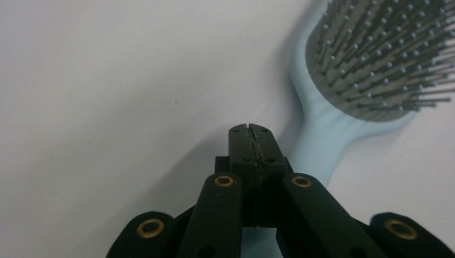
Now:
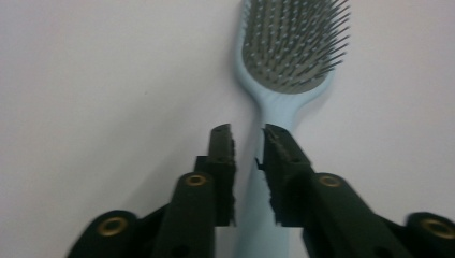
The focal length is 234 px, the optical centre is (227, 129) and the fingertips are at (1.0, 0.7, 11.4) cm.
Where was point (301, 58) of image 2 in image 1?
[394, 72]
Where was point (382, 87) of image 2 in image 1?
out of view
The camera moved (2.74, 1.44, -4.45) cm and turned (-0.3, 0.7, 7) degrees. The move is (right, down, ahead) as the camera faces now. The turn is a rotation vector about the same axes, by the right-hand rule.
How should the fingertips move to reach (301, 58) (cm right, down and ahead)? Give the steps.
In image 1: (394, 72)
Lens distortion: small
Corrected for the turn = (394, 72) rotated by (0.3, -0.7, -7) degrees = (382, 52)
Disparity in x = 382 - 301 = 81 px
Pixels from centre = 382 - 227 = 155 px
Depth = (focal length · move right - pixels from centre · move ahead) / disparity = (234 · 2.74 - 155 · (-4.45)) / 81 = (641.16 - (-689.75)) / 81 = 1330.91 / 81 = 16.4 cm
Right of the camera = (x - centre x) · depth / focal length = (301 - 227) · 16.4 / 234 = 5.2 cm
Down from the camera = (y - centre y) · depth / focal length = (58 - 129) · 16.4 / 234 = -5.0 cm
From the fingertips = (right, down, depth) - fingertips = (5.2, -5.0, 16.4) - (1.0, 0.7, 11.4) = (4.2, -5.7, 5.0) cm
Between the fingers? no
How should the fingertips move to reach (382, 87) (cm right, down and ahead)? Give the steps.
In image 1: out of view, so can't triangulate
Estimated depth ≈ 17.8 cm
Right of the camera = (x - centre x) · depth / focal length = (382 - 227) · 17.8 / 234 = 11.8 cm
Down from the camera = (y - centre y) · depth / focal length = (87 - 129) · 17.8 / 234 = -3.2 cm
From the fingertips = (right, down, depth) - fingertips = (11.8, -3.2, 17.8) - (1.0, 0.7, 11.4) = (10.8, -3.9, 6.4) cm
Between the fingers? no
